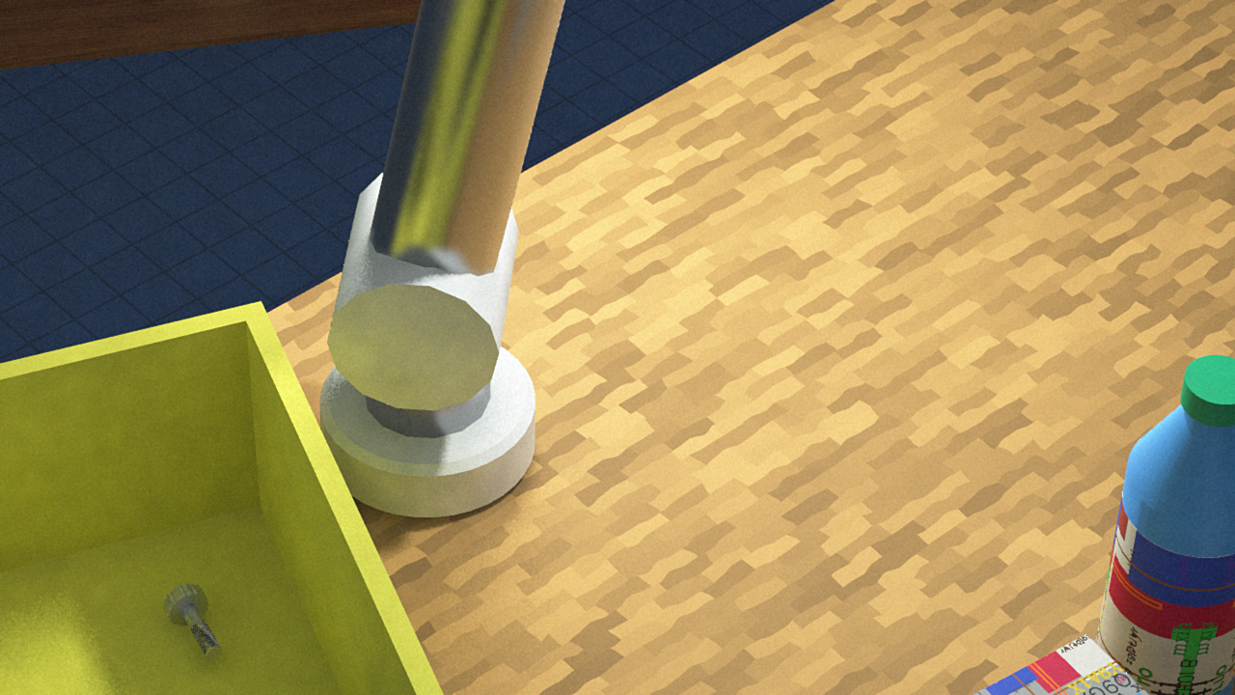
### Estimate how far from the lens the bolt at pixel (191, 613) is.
4.8 feet

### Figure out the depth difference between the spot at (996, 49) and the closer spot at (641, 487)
0.8 feet

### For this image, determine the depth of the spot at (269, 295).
9.8 feet

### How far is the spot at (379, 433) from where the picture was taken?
5.0 feet

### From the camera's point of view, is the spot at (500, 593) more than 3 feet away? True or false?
true

